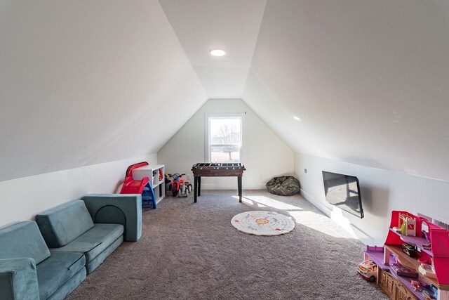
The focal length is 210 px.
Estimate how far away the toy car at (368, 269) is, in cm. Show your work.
Opposite edges: (369, 259), (369, 281)
Real size ≈ 21.8 cm
Apparent size = 281 − 259 = 22 px
Distance = focal length × real size ÷ apparent size = 210 × 21.8 ÷ 22 = 208.1 cm
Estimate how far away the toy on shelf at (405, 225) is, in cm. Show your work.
Opposite edges: (406, 212), (406, 235)
Real size ≈ 19.5 cm
Apparent size = 235 − 212 = 23 px
Distance = focal length × real size ÷ apparent size = 210 × 19.5 ÷ 23 = 178.0 cm
